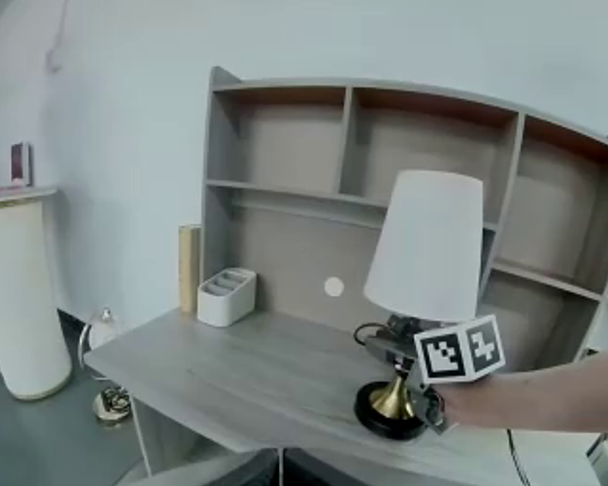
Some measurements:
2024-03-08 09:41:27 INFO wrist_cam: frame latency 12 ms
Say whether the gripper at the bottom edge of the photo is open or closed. The gripper looks closed, with its dark fingertips nearly touching.
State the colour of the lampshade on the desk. The lampshade is white.
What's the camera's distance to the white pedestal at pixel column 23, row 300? approximately 28.1 in
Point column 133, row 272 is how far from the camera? approximately 38.3 in
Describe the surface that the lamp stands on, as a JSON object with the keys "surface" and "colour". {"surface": "desk", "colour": "grey"}
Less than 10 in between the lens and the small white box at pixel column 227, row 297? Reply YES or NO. NO
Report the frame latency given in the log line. The frame latency is 12 ms.
